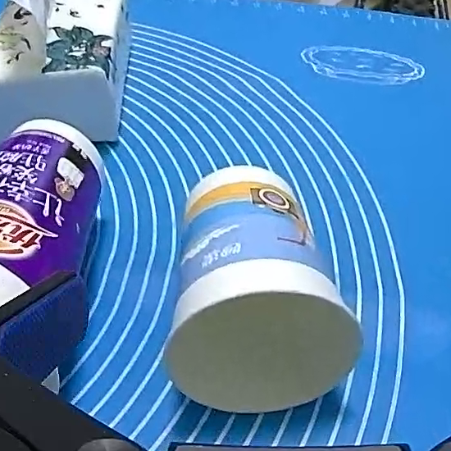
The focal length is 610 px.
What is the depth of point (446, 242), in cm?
30.1
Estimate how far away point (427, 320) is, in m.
0.260
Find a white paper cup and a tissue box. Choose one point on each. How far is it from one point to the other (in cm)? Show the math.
White paper cup: at (264, 335), depth ≈ 19.4 cm
Tissue box: at (64, 73), depth ≈ 31.8 cm
Difference across the image ≈ 15.3 cm
Depth difference = 31.8 - 19.4 = 12.4 cm
Total distance = √(difference across the image² + depth difference²) = √(15.3² + 12.4²) = 19.7 cm
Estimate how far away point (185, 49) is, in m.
0.448
